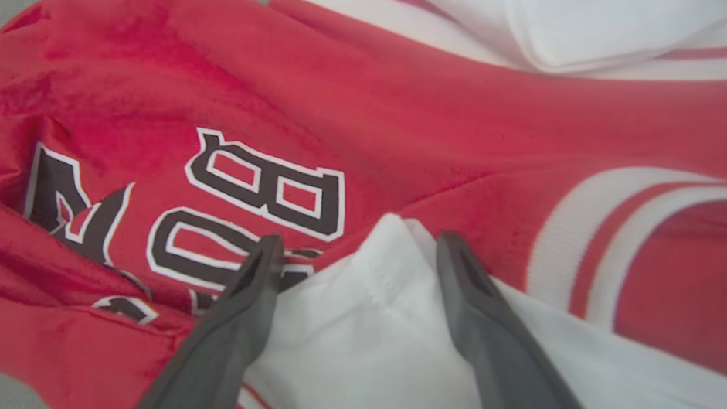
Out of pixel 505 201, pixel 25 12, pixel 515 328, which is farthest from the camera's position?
pixel 25 12

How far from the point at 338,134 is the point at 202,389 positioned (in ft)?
0.261

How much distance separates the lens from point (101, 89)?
0.460ft

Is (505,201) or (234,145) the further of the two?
(234,145)

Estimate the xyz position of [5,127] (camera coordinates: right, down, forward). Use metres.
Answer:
(-0.136, -0.029, 0.137)

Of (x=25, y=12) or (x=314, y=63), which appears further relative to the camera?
(x=25, y=12)

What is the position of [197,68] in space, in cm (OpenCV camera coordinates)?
(-6.3, -5.2, 14.1)

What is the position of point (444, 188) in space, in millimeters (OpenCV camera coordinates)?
(24, -5, 116)

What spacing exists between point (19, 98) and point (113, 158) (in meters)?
0.049

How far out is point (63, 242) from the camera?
12.6 cm

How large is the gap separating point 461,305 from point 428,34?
8.6 cm

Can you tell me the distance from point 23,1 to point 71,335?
0.205 m

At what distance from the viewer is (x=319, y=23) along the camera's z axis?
13.0 centimetres

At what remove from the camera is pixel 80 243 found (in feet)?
0.409

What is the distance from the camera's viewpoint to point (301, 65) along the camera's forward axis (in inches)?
5.05

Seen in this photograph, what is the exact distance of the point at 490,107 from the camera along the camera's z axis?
4.64 inches

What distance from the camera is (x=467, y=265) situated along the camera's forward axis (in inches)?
3.68

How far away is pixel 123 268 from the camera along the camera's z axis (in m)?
0.119

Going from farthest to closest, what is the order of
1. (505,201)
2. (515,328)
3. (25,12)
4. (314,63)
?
(25,12)
(314,63)
(505,201)
(515,328)

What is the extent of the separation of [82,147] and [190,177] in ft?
0.180

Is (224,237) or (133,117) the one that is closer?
(224,237)

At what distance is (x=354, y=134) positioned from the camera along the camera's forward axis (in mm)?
120

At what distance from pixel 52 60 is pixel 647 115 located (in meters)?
0.214
